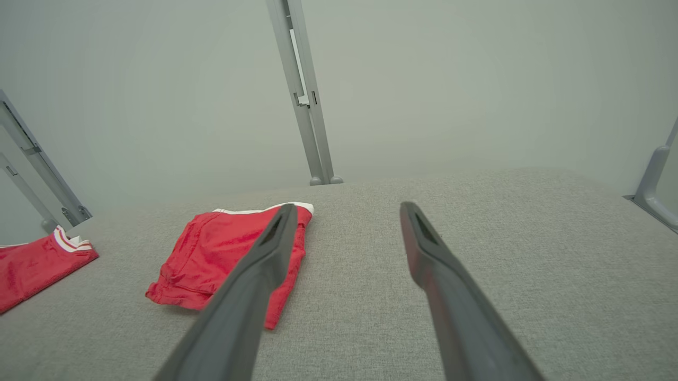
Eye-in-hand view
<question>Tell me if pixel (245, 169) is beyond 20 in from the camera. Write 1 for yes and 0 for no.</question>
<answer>1</answer>
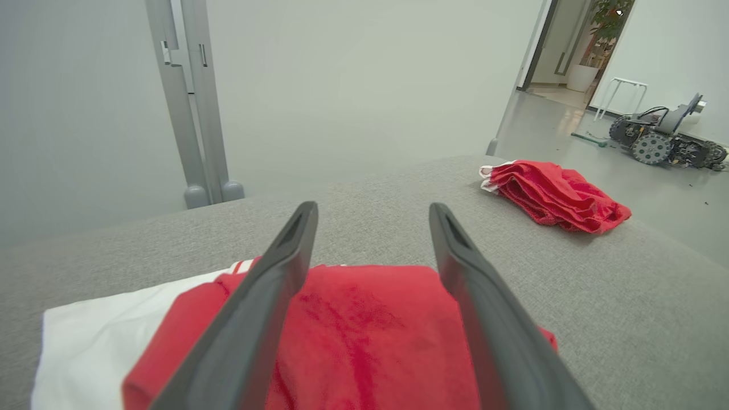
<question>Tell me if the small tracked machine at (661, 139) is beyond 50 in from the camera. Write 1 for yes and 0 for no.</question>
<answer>1</answer>
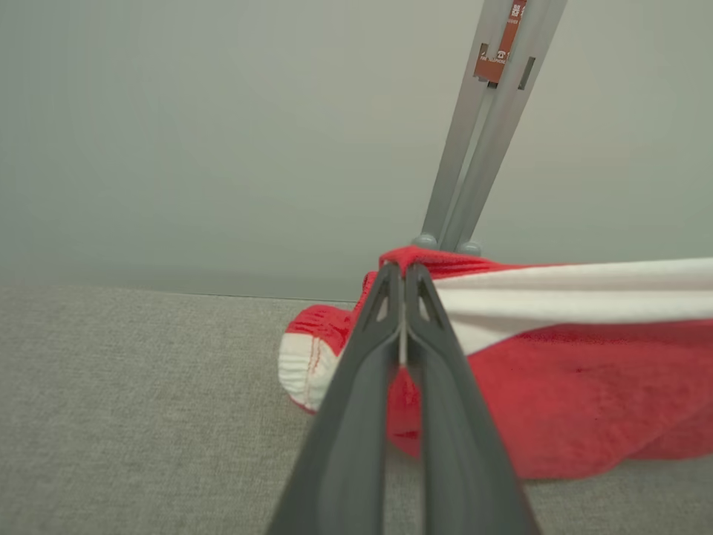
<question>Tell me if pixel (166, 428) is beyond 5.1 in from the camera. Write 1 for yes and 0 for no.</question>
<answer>1</answer>
